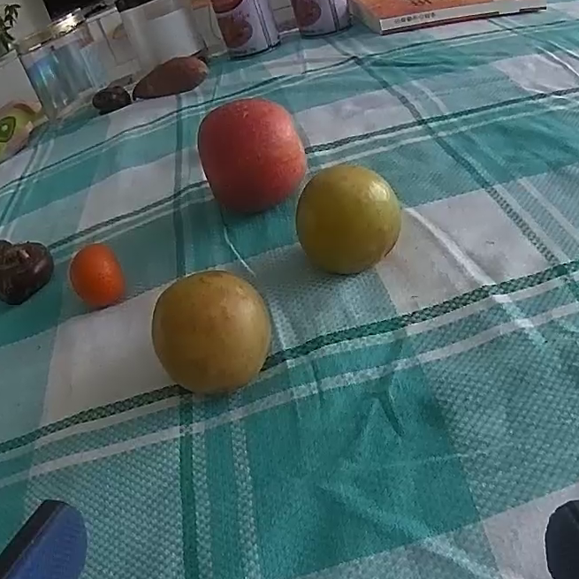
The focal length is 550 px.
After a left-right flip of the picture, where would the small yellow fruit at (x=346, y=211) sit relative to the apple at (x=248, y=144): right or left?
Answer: Left.
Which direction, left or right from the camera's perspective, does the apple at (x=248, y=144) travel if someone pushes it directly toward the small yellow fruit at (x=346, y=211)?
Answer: Right.
